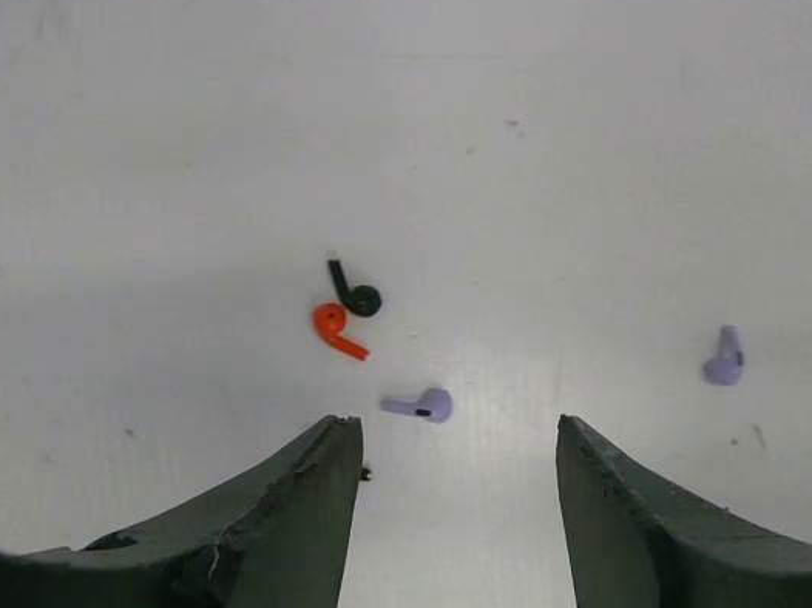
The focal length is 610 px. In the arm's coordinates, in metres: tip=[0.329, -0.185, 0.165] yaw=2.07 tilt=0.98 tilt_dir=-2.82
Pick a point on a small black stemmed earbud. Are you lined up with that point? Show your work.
Small black stemmed earbud: at (363, 301)
Going straight down, the gripper lands at: (385, 415)
Gap right in the image ≈ -0.012 m
Gap up in the image ≈ 0.053 m
Image right, in the arm's axes = (cos(yaw), sin(yaw)) = (cos(2.07), sin(2.07)) = (-0.479, 0.878)
Image up, in the arm's axes = (-sin(yaw), cos(yaw)) = (-0.878, -0.479)
Move = gap right · image right + gap up · image up = -0.012 · (-0.479, 0.878) + 0.053 · (-0.878, -0.479) = (-0.041, -0.036) m
New position = tip + move = (0.329, -0.185) + (-0.041, -0.036) = (0.288, -0.221) m
Distance to move = √((-0.041)² + (-0.036)²) = 0.055 m
Lined up (within 0.02 m)? 0.055 ≥ 0.02, so no
